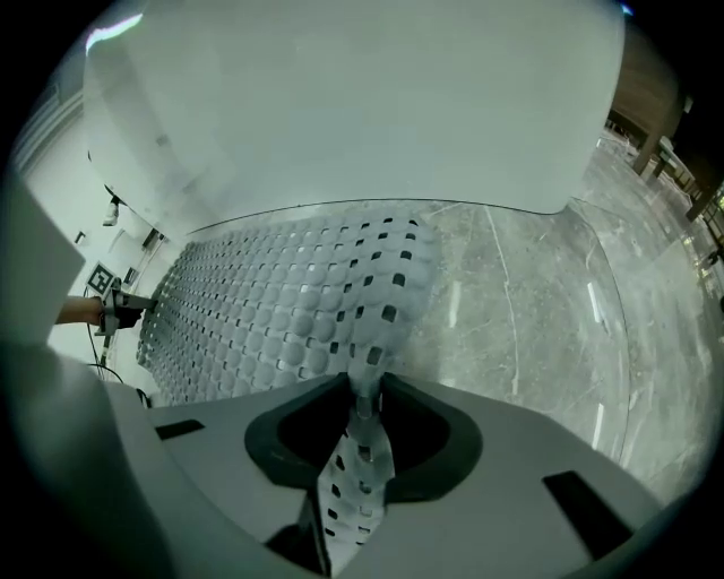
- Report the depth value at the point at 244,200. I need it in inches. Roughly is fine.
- Approx. 11 inches.
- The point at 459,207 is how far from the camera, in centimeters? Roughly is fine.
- Approx. 18 centimeters.
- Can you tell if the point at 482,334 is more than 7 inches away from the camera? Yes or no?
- No.
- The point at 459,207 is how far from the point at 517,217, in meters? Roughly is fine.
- Approx. 0.07 meters.
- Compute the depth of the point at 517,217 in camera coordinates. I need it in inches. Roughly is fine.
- Approx. 6 inches.
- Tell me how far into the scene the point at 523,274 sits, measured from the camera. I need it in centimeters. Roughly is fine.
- Approx. 13 centimeters.
